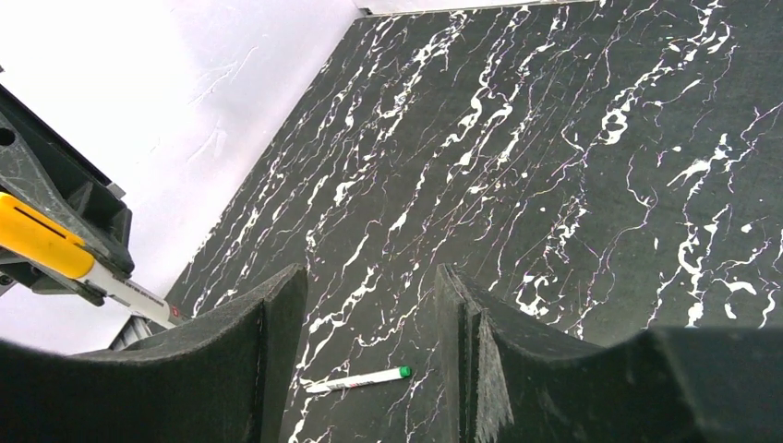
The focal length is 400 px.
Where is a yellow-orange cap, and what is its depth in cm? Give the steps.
Position in the image: (33, 235)
Edge pixels: (28, 258), (51, 221)
Size in the image = sqrt((51 - 28)**2 + (258 - 221)**2) = 44 px
True size ~ 1.4 cm
Distance = focal length * true size / size in the image = 400 * 1.4 / 44 = 12.7 cm
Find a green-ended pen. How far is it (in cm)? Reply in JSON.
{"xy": [401, 373], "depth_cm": 38.9}
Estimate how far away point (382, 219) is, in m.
0.507
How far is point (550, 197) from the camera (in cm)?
39.9
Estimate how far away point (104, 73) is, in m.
0.580
